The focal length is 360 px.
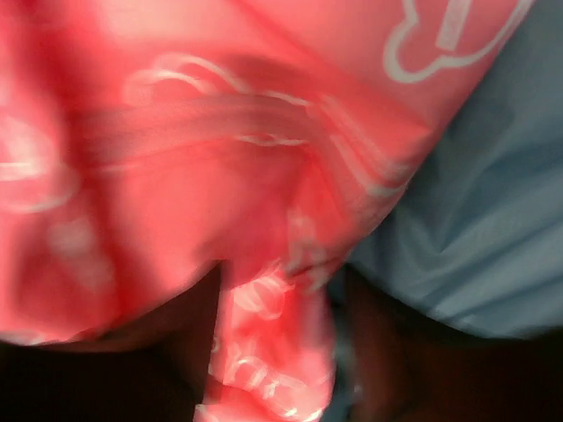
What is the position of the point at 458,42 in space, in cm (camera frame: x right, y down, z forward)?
(5.0, -4.8, 10.0)

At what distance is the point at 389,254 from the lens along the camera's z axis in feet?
0.528

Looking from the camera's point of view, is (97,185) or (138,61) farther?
(97,185)

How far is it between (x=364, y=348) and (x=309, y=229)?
48 millimetres

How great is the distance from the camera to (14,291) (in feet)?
0.483

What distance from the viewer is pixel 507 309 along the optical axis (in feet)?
0.582

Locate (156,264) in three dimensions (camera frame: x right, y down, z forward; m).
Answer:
(-0.053, 0.023, 0.151)

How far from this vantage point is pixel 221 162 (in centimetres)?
13.1

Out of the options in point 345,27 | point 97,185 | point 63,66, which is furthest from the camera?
point 97,185

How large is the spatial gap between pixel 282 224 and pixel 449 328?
73 millimetres

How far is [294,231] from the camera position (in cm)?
13.4

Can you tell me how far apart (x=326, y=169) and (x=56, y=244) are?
11.5 cm

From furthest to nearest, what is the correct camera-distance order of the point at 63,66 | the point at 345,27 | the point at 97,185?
the point at 97,185 → the point at 63,66 → the point at 345,27

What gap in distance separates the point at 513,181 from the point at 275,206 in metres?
0.093

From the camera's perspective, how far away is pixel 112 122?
0.130 metres

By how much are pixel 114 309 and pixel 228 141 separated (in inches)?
3.79

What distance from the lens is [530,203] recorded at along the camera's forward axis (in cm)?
13.9

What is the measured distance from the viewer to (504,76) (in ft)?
0.362

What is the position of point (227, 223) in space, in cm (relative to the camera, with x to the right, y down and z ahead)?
(-2.1, 0.5, 13.8)

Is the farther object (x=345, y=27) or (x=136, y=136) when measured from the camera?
(x=136, y=136)

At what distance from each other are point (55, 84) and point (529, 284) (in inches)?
8.45

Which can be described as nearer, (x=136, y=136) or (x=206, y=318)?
(x=206, y=318)

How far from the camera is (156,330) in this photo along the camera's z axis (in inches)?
3.01
